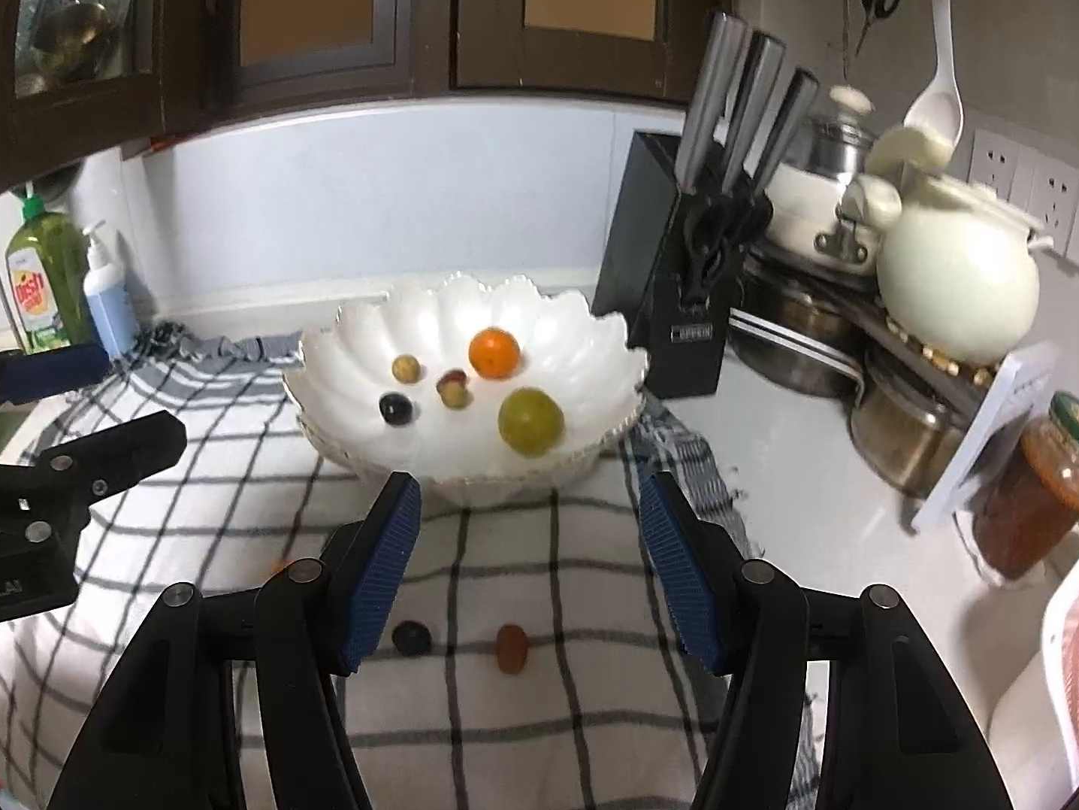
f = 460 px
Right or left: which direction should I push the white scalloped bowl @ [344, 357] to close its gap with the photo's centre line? Right
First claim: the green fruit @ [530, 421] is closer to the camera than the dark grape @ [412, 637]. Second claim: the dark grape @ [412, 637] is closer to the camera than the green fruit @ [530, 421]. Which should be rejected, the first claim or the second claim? The first claim
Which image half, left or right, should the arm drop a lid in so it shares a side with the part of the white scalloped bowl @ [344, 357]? Left
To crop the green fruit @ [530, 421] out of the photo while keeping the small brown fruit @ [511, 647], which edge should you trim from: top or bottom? Top
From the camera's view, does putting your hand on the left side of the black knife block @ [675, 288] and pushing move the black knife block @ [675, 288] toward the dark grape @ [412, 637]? No
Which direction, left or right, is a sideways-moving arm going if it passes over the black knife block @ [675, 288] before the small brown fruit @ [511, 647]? Left
